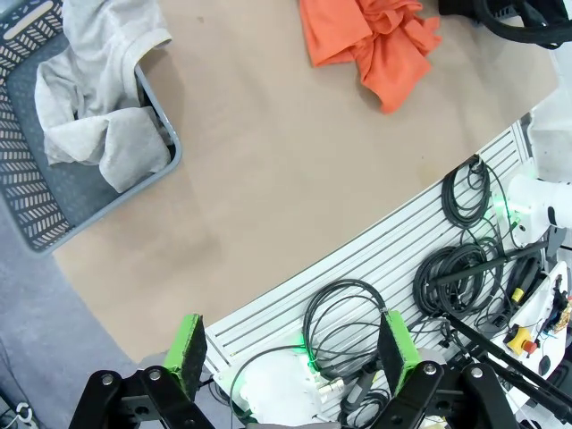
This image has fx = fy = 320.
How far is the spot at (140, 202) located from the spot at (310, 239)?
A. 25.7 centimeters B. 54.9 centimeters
A
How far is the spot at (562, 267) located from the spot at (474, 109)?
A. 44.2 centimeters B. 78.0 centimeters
B
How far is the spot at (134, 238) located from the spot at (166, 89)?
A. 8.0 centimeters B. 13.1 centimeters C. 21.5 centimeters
C
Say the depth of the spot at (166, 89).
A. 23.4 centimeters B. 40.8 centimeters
B
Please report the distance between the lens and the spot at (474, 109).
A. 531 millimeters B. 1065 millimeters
A
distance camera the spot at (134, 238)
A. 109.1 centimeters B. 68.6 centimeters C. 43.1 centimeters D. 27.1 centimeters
C
